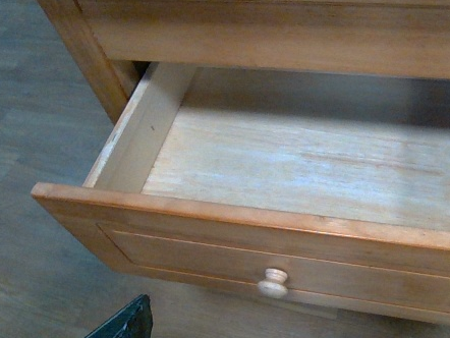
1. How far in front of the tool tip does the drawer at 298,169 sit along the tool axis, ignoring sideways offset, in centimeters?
approx. 31.7 cm
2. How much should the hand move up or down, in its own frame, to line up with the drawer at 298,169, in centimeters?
10.3 cm down
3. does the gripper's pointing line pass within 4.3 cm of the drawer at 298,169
nope
